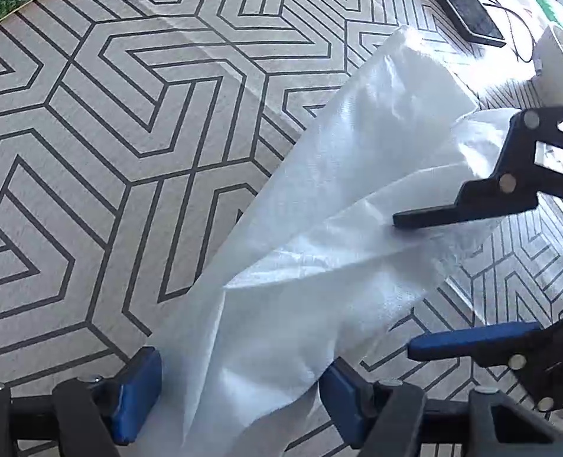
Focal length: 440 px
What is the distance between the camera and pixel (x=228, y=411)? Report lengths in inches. Roughly 5.3 in.
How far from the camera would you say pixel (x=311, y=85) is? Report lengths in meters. 0.264 m, roughly.
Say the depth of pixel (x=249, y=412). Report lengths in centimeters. Roughly 13.6 cm.
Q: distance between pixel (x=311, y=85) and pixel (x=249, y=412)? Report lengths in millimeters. I get 199 mm.
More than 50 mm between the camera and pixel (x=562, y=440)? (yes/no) yes
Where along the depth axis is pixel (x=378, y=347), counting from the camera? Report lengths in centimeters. Depth: 21.2 cm.
